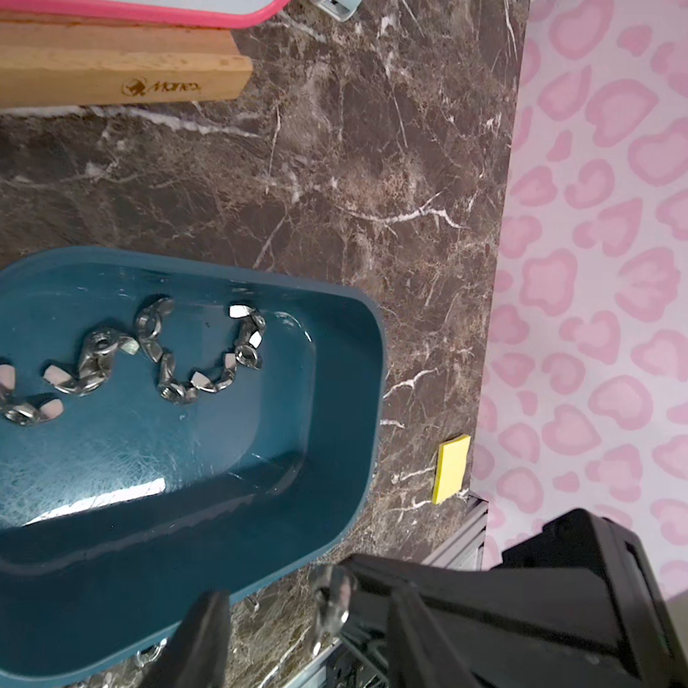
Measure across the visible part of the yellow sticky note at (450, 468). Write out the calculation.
Real span ≈ 8.1 cm
Edges: (444, 500), (456, 438)
Span in pixels = √((456 − 444)² + (500 − 438)²) = 63 px
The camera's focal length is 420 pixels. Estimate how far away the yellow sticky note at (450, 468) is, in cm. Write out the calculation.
Depth = focal length × real span ÷ span in pixels = 420 × 8.1 ÷ 63 = 54.0 cm
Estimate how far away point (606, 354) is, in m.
0.594
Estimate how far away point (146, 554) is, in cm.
24.4
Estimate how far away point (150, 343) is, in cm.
22.8
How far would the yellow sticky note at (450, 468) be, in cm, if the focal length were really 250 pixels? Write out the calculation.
Depth = focal length × real span ÷ span in pixels = 250 × 8.1 ÷ 63 = 32.1 cm
